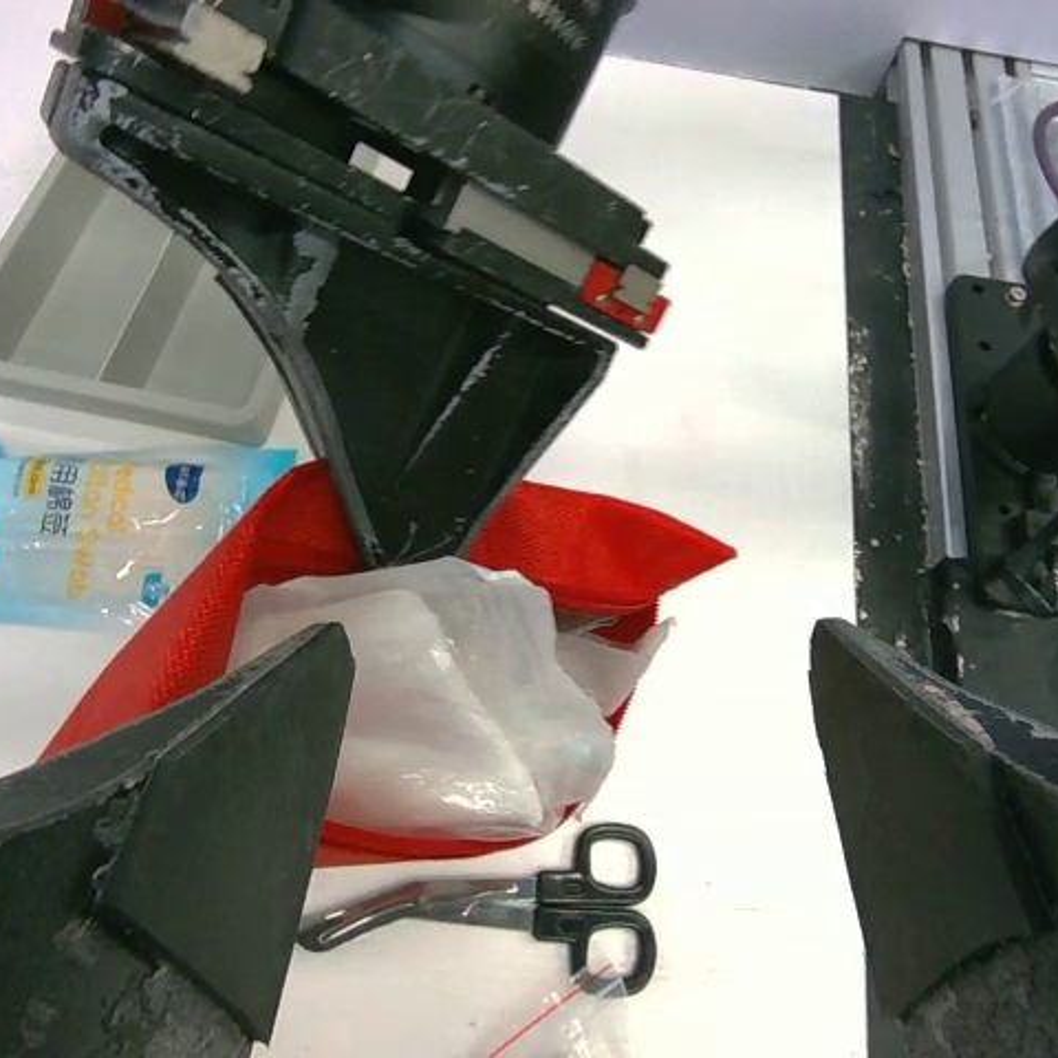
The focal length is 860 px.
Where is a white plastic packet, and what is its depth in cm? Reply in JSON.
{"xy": [424, 686], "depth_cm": 16.8}
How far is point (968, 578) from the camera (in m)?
0.411
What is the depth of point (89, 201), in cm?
44.3
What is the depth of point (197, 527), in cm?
37.5
